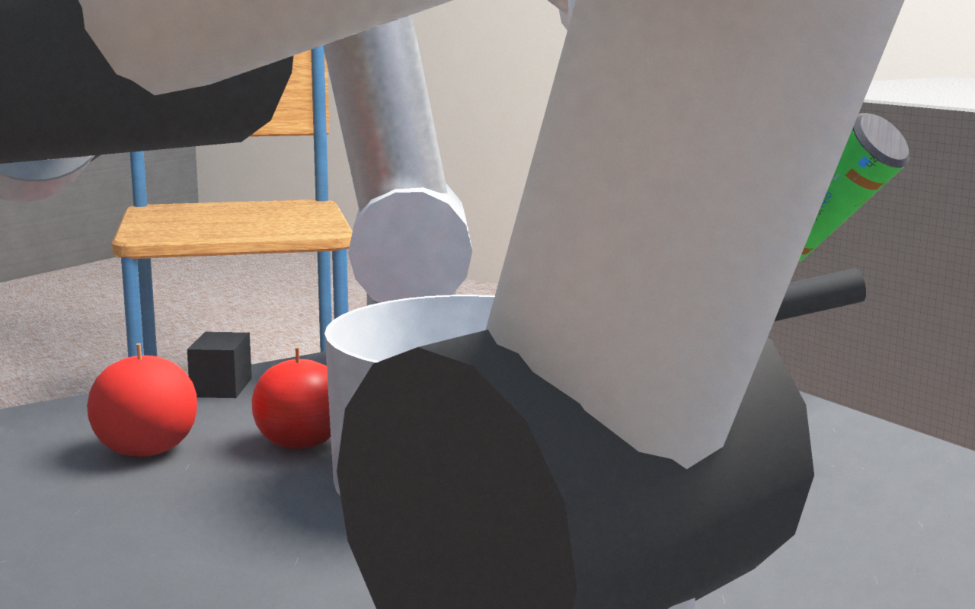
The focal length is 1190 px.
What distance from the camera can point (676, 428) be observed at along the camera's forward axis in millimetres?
316

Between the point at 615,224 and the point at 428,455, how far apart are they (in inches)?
3.44

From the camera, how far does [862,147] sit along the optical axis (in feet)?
2.928

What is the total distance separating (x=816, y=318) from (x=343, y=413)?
1353 mm

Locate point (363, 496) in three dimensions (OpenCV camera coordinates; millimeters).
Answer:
(-37, 58, 358)

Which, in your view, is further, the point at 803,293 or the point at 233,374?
the point at 233,374

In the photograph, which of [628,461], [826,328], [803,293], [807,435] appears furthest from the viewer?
[826,328]

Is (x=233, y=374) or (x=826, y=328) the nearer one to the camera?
(x=233, y=374)

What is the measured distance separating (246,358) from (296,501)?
232 mm

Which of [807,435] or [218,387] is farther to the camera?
[218,387]

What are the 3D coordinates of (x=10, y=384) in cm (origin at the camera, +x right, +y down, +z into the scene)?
(-112.2, 18.9, 280.9)

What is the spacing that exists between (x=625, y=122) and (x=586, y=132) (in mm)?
13

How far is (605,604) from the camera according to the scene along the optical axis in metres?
0.310

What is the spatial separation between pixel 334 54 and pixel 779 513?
612 mm

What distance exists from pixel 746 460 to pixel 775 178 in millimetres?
98

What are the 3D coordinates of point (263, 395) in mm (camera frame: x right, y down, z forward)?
(-144, 59, 768)

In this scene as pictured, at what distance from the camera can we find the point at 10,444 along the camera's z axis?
79.4 centimetres

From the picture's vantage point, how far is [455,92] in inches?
147.67

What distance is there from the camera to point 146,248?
2.145 meters

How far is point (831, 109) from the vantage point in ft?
0.910

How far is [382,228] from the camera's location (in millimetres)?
891

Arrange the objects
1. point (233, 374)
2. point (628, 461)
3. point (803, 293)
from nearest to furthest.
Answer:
point (628, 461), point (803, 293), point (233, 374)

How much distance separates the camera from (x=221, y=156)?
4358mm
